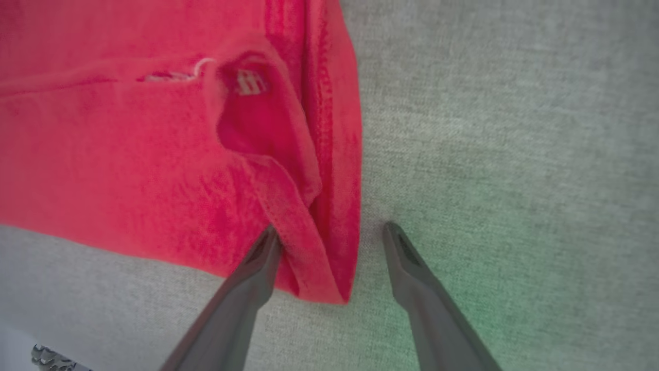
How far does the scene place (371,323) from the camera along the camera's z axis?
10.0cm

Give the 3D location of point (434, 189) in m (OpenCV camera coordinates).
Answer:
(0.037, 0.002, 0.088)

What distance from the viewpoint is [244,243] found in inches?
4.08

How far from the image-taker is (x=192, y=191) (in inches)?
4.13

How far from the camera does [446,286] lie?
93mm

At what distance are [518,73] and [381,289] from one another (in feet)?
0.287

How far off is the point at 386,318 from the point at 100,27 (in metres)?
0.168

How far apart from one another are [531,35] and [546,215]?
0.190 feet

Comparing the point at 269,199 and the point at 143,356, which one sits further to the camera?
the point at 143,356

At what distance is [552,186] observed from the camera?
0.266 feet

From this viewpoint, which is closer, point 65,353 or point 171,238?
point 171,238

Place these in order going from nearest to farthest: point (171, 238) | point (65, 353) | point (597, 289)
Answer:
point (597, 289), point (171, 238), point (65, 353)

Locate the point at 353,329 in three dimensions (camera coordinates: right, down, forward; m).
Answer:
(0.010, 0.058, 0.102)

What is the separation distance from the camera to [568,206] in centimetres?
8.1

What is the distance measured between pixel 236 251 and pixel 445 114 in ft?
0.310

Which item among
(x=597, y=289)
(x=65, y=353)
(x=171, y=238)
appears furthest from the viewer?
(x=65, y=353)

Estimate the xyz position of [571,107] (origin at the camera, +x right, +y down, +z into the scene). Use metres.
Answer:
(0.076, -0.024, 0.077)

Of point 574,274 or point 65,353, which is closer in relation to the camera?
point 574,274

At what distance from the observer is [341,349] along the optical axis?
10.5cm

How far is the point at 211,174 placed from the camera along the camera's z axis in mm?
101

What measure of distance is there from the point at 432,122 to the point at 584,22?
0.178 feet

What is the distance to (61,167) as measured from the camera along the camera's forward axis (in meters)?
0.121
